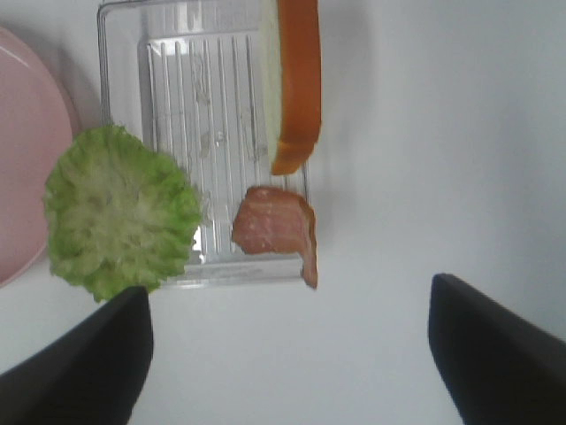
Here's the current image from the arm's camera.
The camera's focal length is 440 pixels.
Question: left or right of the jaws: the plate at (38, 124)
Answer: Left

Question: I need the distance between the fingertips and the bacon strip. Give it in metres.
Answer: Roughly 0.198 metres

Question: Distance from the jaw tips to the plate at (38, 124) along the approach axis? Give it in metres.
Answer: Roughly 0.220 metres

